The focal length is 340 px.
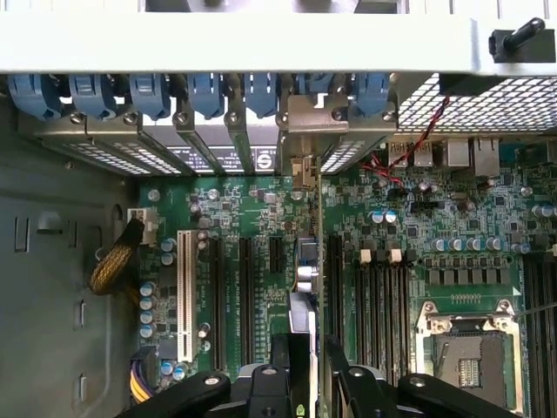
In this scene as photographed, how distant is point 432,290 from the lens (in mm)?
243

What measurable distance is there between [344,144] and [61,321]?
0.513 ft

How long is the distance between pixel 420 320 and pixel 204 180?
0.183m

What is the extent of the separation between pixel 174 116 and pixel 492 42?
109 millimetres

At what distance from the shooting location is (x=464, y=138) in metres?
0.219

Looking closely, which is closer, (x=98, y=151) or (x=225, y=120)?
(x=225, y=120)

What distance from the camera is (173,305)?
0.776 ft

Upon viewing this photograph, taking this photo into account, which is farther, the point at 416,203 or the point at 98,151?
the point at 416,203

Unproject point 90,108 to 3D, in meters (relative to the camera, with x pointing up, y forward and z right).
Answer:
(0.038, 0.122, -0.067)

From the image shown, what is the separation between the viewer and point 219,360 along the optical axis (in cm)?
23.5

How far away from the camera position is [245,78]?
0.399 ft

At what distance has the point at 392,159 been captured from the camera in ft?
0.762

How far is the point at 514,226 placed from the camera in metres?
0.248

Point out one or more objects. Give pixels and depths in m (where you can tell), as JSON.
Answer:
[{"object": "gpu", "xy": [305, 279]}, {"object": "CPU socket", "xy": [466, 348], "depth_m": 0.240}]

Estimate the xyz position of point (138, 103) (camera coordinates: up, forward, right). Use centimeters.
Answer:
(3.9, 12.2, -5.0)

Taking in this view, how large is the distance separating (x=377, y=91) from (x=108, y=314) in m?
0.193

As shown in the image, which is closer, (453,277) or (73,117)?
(73,117)

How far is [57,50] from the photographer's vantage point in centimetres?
9.0
